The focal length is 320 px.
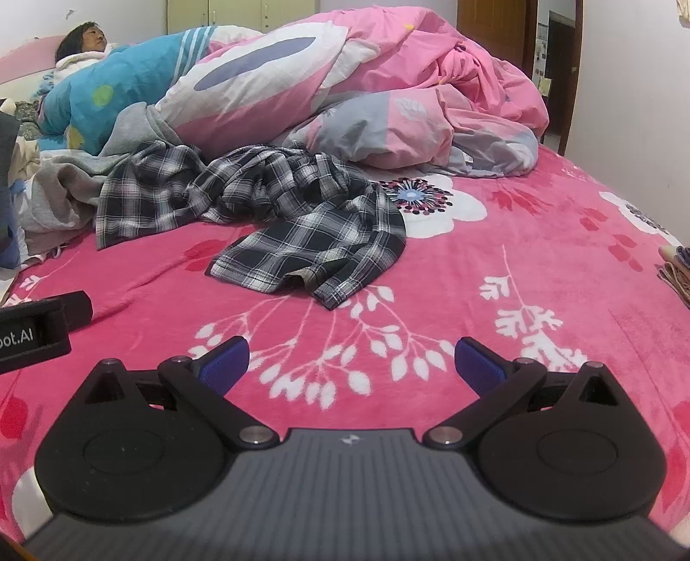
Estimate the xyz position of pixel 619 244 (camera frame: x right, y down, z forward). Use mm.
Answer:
(431, -42, 384)

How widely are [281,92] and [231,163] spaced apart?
6.48 inches

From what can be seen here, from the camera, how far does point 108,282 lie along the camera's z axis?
29.4 cm

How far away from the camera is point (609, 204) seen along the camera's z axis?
20.53 inches

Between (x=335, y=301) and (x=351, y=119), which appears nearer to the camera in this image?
(x=335, y=301)

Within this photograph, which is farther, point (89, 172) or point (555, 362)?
point (89, 172)

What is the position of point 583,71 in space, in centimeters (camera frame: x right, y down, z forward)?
(135.2, -115.5, 123.2)

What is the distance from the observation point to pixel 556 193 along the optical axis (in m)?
0.529

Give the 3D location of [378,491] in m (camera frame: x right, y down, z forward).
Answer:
(0.004, 0.036, 0.043)

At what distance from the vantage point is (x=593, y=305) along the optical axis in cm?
27.3

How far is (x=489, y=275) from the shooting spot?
0.316m

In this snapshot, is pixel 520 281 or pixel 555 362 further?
pixel 520 281

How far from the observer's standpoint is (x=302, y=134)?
517 millimetres

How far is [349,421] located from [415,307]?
123 millimetres

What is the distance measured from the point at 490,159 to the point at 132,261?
23.79 inches

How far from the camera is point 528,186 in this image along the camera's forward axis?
543mm

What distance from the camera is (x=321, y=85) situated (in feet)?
1.636

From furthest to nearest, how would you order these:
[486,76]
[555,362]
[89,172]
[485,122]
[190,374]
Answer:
[486,76] > [485,122] > [89,172] > [555,362] > [190,374]

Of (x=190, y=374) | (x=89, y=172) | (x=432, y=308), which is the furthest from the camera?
(x=89, y=172)

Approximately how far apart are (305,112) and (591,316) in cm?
52.8

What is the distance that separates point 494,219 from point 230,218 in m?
0.368

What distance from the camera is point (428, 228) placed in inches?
15.61

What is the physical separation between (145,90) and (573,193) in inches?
36.57
